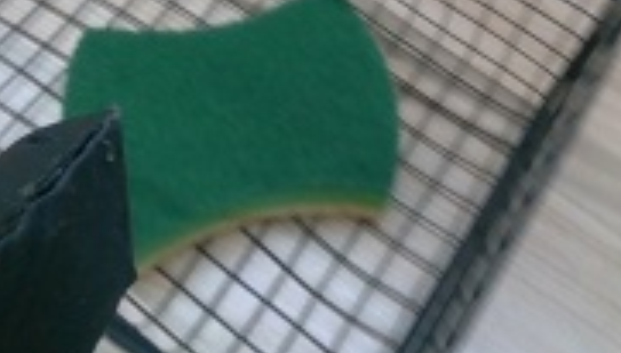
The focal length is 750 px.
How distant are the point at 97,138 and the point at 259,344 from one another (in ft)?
0.503

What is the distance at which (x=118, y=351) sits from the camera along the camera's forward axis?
0.757ft

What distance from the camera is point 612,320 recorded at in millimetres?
233

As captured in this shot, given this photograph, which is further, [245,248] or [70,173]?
[245,248]

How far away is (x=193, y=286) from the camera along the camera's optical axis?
0.237 meters

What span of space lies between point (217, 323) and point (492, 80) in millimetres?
126

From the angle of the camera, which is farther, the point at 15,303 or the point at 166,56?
the point at 166,56

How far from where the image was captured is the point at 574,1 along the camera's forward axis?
0.279 metres

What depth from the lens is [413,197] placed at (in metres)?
0.247

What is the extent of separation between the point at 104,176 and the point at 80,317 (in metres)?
0.016

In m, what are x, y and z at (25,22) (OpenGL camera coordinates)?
(-0.101, 0.056, -0.271)

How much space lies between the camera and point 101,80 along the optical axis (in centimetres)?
26.1

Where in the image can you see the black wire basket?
(598, 56)

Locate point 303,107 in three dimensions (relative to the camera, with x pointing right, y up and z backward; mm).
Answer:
(-2, 24, -256)

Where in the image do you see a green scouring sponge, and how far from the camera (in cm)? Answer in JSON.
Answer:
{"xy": [238, 118], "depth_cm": 25.6}

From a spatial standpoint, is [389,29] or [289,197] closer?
[289,197]

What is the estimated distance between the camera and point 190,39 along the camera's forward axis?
10.55 inches

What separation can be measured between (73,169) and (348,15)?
202mm

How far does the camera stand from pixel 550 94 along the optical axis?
0.850 ft
